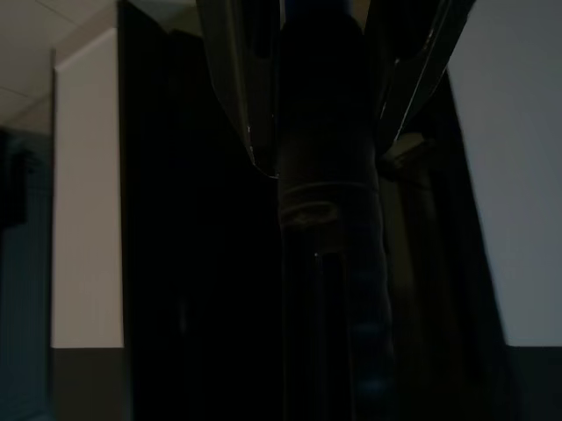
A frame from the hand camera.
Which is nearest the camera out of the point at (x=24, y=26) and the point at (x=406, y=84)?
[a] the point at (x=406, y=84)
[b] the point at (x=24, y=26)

a

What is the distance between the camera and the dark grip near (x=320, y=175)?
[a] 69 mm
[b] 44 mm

a

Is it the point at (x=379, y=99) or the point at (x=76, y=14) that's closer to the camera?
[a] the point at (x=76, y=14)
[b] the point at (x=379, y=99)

b

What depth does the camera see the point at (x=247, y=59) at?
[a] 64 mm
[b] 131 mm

a

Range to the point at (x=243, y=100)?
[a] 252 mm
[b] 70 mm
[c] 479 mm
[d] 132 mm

b

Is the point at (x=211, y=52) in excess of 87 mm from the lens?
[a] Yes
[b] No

b

